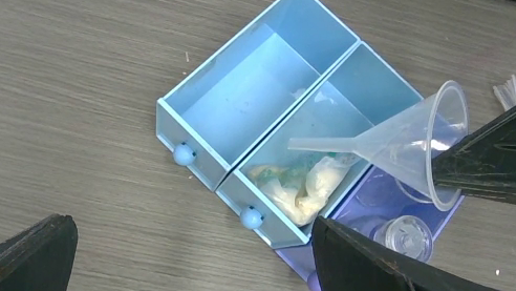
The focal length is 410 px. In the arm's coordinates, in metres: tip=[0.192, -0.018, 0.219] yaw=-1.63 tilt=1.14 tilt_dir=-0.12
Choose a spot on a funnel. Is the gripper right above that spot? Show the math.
Funnel: at (403, 144)
Spot straight below the gripper: (158, 259)
Offset right in the picture ≈ 0.118 m
Offset up in the picture ≈ 0.051 m
Picture right, in the arm's axes = (cos(yaw), sin(yaw)) = (cos(-1.63), sin(-1.63)) = (-0.059, -0.998)
Picture up, in the arm's axes = (-sin(yaw), cos(yaw)) = (0.998, -0.059)
Move = offset right × picture right + offset up × picture up = 0.118 × (-0.059, -0.998) + 0.051 × (0.998, -0.059) = (0.044, -0.121) m
Target = tip + move = (0.192, -0.018) + (0.044, -0.121) = (0.236, -0.139) m
Length of the move = √(0.044² + (-0.121)²) = 0.129 m
Lined up (within 0.02 m)? 0.129 ≥ 0.02, so no
